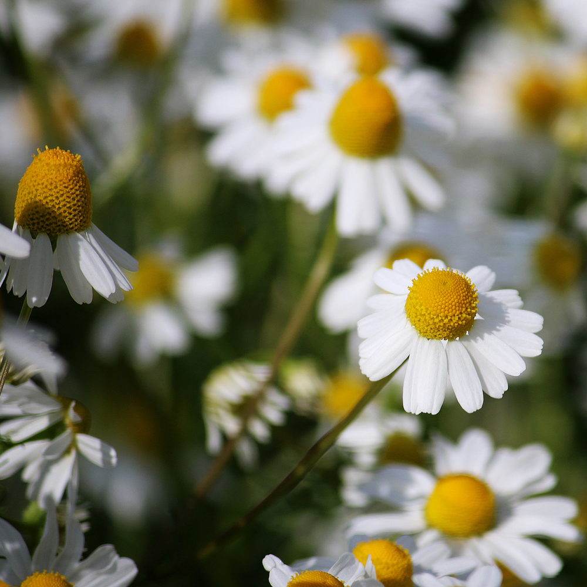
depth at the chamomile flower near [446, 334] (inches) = 3.9
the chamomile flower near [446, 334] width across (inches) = 0.7
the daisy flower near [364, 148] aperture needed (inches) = 0.8
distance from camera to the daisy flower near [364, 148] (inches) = 5.5
